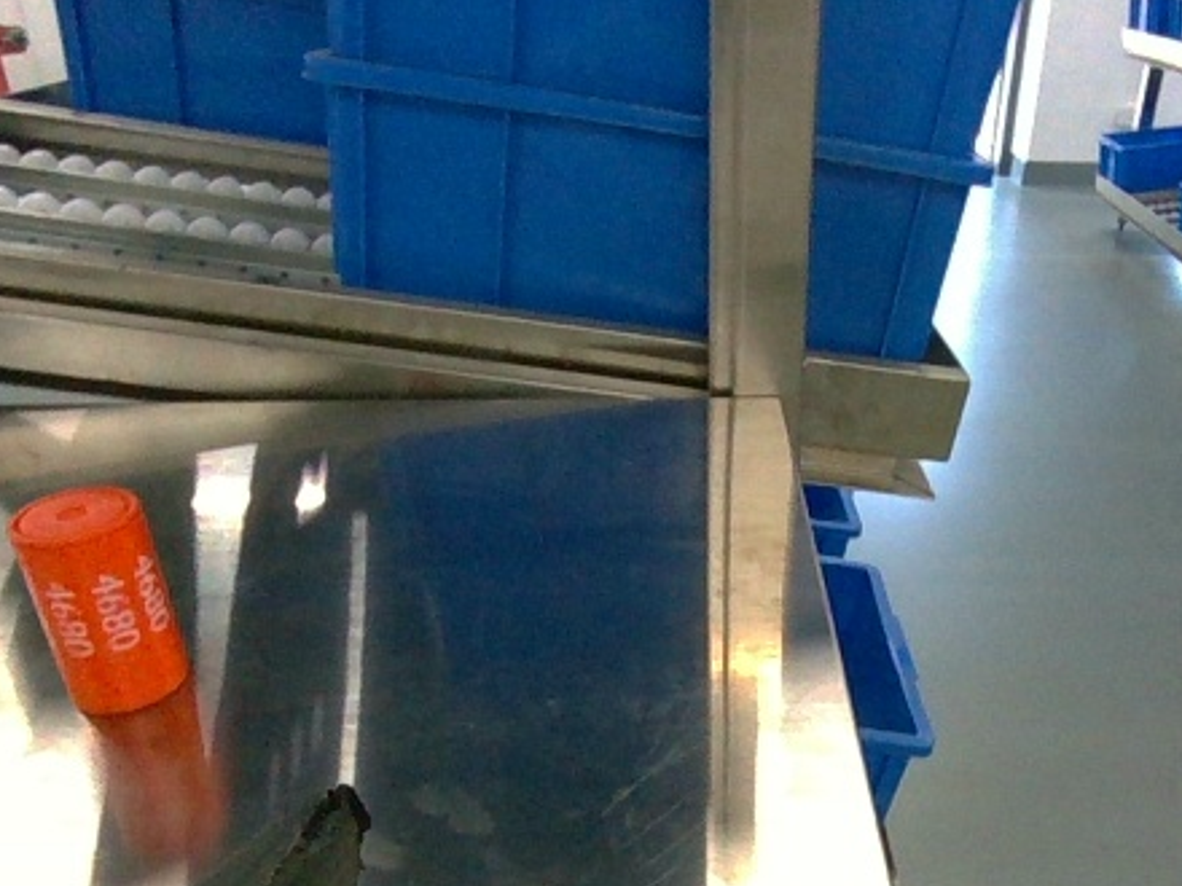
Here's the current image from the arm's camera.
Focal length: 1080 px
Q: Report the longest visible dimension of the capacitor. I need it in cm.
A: 9 centimetres
